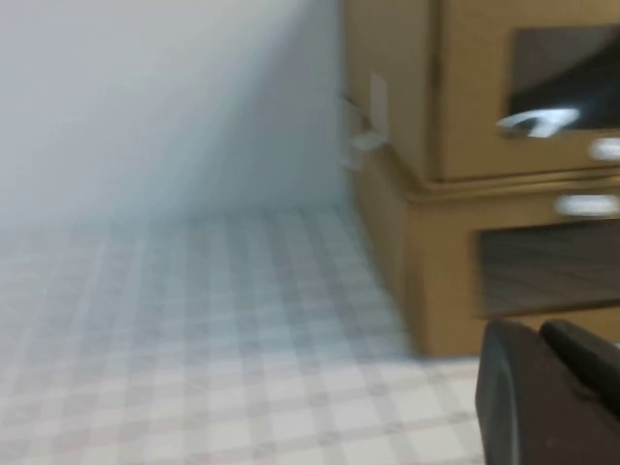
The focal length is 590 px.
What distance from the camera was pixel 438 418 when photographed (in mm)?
434

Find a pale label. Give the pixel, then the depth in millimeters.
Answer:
(373,116), 573 millimeters

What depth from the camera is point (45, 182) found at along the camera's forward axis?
0.743 m

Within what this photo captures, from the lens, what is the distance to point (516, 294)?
485mm

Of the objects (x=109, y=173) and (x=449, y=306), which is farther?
(x=109, y=173)

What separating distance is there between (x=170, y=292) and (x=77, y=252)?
176 millimetres

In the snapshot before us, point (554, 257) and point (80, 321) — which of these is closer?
point (554, 257)

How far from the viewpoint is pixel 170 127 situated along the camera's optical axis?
72.4cm

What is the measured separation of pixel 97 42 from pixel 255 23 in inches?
7.00

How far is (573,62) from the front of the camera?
1.352 ft

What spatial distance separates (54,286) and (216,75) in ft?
0.998

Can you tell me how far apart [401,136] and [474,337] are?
17.6 cm

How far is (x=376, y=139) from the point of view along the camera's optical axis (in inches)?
22.03

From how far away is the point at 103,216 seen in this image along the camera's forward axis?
0.772m

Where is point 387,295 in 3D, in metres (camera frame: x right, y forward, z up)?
(0.075, 0.585, -0.057)

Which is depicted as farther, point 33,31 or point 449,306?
point 33,31

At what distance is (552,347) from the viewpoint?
0.104 m

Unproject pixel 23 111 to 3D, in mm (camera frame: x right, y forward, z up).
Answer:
(-339, 698, 149)
